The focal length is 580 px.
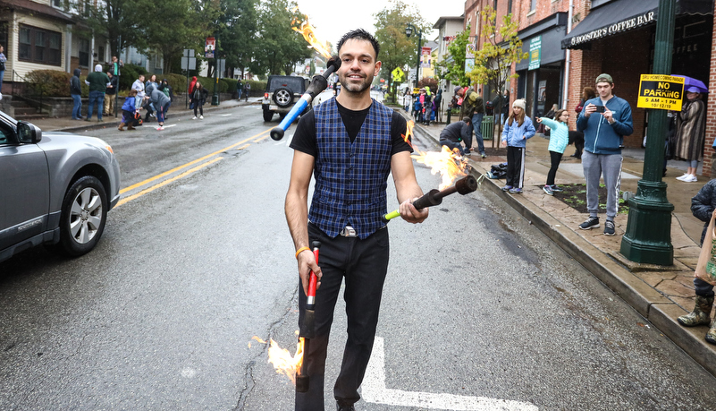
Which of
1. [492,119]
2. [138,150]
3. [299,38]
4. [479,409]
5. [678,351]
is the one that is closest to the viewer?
[479,409]

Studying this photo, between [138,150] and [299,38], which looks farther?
[299,38]

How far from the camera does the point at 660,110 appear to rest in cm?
621

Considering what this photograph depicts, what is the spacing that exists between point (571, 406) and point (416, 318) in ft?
5.15

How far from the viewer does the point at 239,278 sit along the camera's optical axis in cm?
566

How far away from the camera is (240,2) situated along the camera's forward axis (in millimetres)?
50531

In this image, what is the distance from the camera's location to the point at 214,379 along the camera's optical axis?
12.1 feet

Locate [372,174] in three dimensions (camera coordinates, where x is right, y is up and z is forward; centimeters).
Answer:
(7, 16, 295)

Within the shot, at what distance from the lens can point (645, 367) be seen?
4.17m

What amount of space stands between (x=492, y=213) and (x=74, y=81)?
17.7m

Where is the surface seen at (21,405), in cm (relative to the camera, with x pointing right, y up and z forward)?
(-194, -115, 331)

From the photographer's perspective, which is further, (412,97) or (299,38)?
(299,38)

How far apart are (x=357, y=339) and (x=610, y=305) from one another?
3431 millimetres

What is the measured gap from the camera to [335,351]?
13.8 feet

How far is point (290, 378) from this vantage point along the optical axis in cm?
375

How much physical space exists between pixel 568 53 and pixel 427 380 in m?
19.6

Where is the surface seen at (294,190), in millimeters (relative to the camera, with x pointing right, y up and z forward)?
(-317, 76, 2875)

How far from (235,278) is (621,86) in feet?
57.6

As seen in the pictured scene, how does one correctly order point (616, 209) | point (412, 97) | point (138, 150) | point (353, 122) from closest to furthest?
point (353, 122)
point (616, 209)
point (138, 150)
point (412, 97)

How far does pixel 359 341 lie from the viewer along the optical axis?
3.01 m

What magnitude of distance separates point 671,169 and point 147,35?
81.4ft

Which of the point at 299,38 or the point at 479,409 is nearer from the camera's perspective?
the point at 479,409

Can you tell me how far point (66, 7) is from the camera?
27.7 m
